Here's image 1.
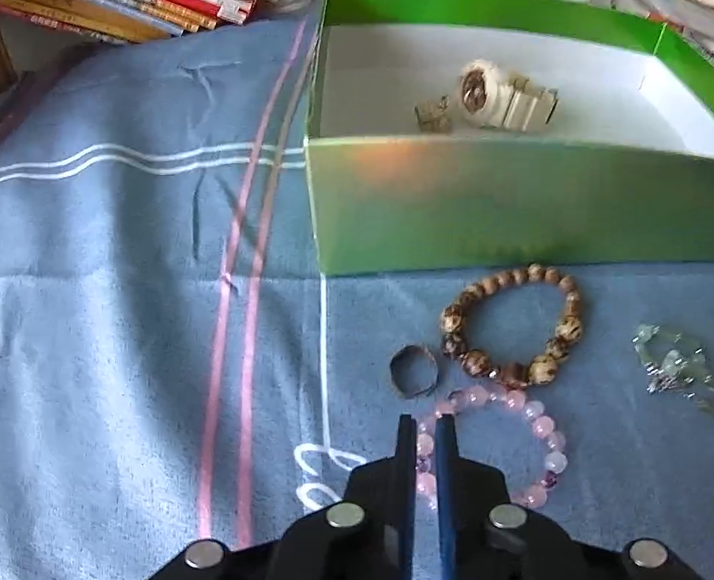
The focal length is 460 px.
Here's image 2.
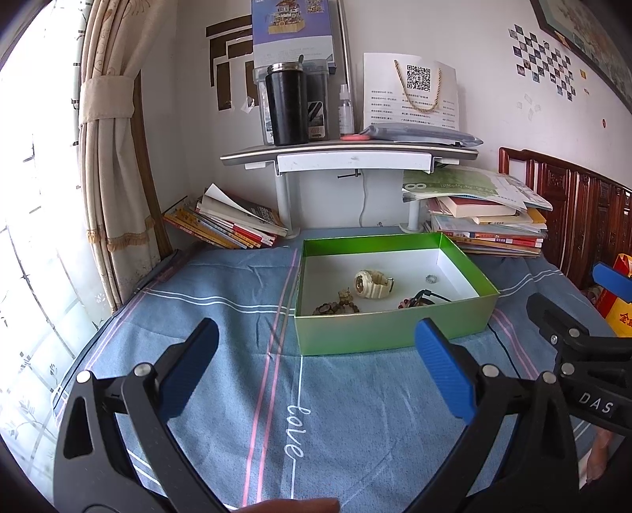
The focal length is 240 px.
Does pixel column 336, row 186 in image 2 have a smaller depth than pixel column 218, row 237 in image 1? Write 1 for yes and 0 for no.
0
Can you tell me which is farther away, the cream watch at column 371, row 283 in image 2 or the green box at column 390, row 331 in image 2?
The cream watch.
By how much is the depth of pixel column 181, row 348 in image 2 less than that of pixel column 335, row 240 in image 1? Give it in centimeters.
10 centimetres.
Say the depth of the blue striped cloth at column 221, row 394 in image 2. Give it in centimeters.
24 centimetres.
